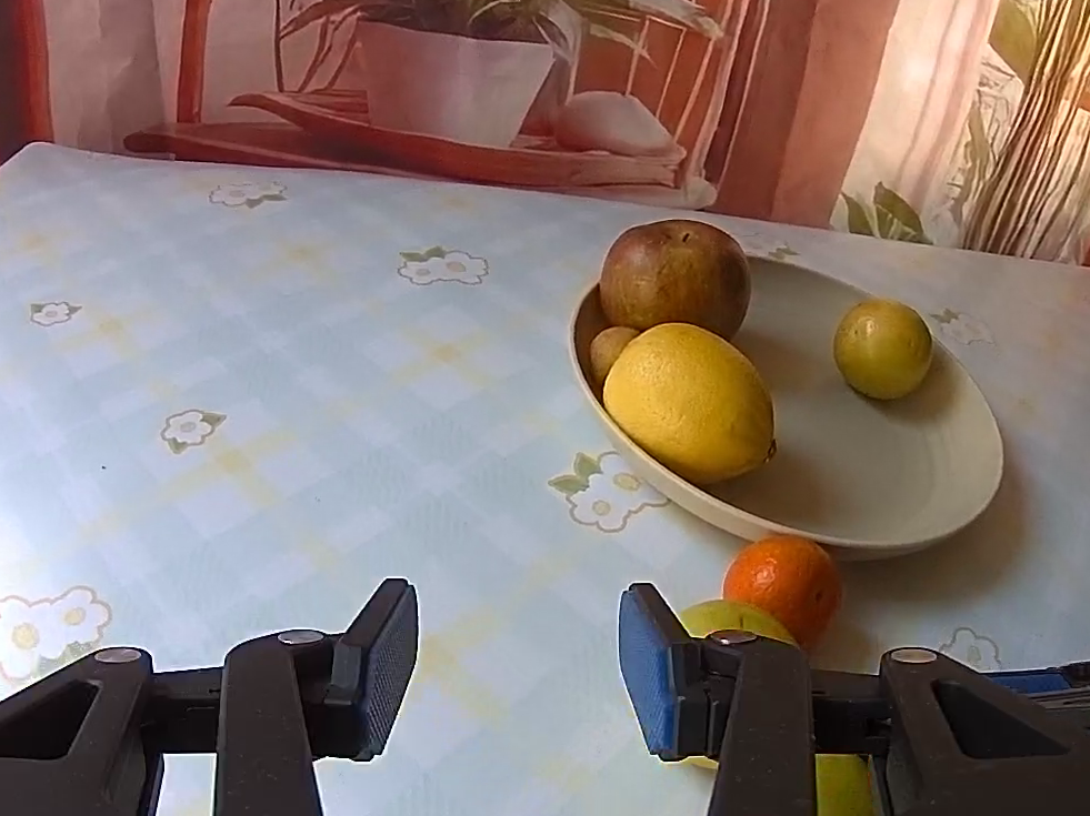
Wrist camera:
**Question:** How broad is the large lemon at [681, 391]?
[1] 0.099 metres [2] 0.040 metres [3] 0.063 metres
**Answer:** 3

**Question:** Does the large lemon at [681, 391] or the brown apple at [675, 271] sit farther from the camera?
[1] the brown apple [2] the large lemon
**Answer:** 1

